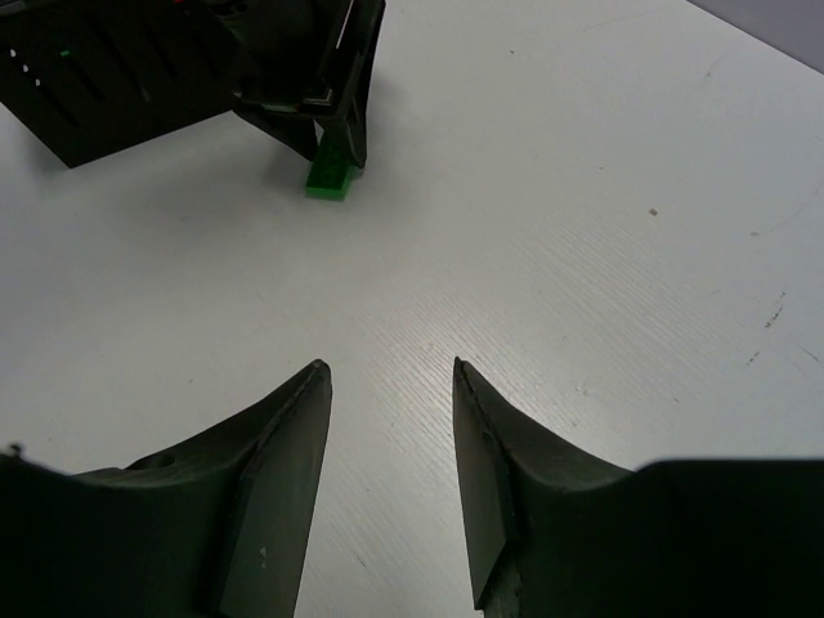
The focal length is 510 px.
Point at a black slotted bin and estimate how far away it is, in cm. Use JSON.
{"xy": [116, 65], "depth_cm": 39.1}
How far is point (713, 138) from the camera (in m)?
0.412
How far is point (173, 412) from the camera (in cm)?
35.0
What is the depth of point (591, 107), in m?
0.435
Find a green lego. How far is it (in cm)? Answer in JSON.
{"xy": [332, 174], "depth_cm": 41.6}
